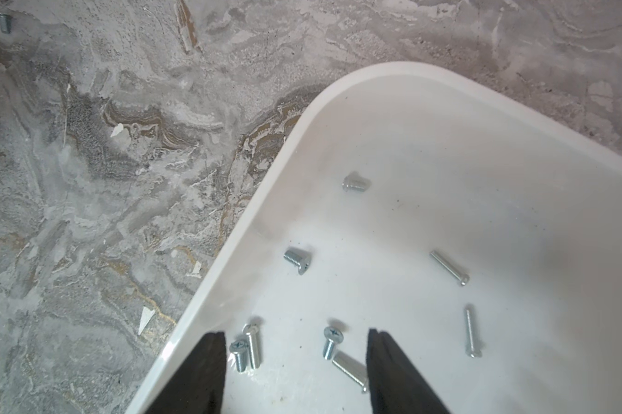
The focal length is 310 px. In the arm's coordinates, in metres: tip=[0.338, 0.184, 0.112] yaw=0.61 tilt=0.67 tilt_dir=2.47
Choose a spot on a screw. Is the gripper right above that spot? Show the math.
Screw: at (333, 335)
Going straight down, the gripper lands at: (335, 287)
Error right in the picture ≈ -0.001 m
Error up in the picture ≈ -0.026 m
Picture right, in the arm's axes = (cos(yaw), sin(yaw)) = (cos(0.61), sin(0.61)) = (0.820, 0.573)
Picture up, in the arm's axes = (-sin(yaw), cos(yaw)) = (-0.573, 0.820)
Move = error right × picture right + error up × picture up = -0.001 × (0.820, 0.573) + (-0.026) × (-0.573, 0.820) = (0.014, -0.022) m
New position = tip + move = (0.338, 0.184) + (0.014, -0.022) = (0.352, 0.162) m
Length of the move = √(0.014² + (-0.022)²) = 0.026 m
Lined up (within 0.02 m)? 0.026 ≥ 0.02, so no
